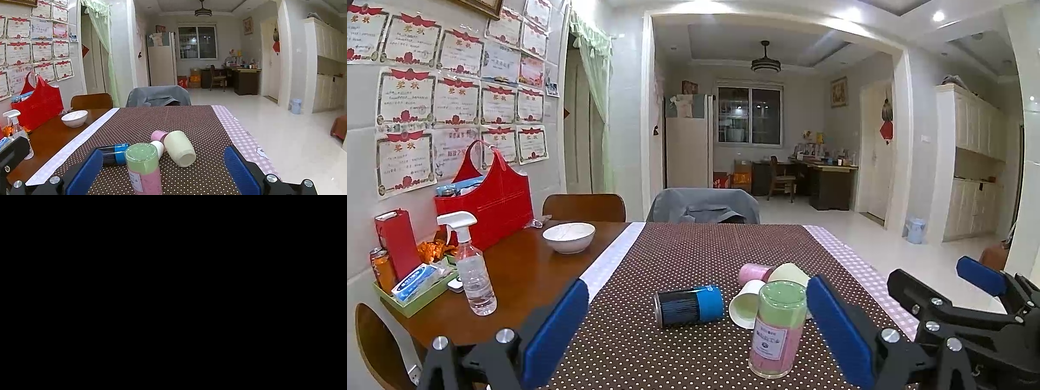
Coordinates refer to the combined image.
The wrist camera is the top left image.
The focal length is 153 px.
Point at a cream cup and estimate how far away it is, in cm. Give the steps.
Location: (180, 148)
Edge pixels: (169, 155), (190, 142)
Apparent size = sqrt((190 - 169)^2 + (155 - 142)^2) = 25 px
Actual size: about 7.0 cm
Depth = focal length * actual size / apparent size = 153 * 7.0 / 25 = 42.8 cm
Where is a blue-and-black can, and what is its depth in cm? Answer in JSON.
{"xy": [113, 153], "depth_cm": 41.0}
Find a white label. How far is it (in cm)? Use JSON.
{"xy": [136, 182], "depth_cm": 27.8}
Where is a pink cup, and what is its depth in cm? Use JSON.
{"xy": [159, 136], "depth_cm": 49.6}
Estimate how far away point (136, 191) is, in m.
0.29
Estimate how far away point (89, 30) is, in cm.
217.6
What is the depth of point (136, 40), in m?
2.69
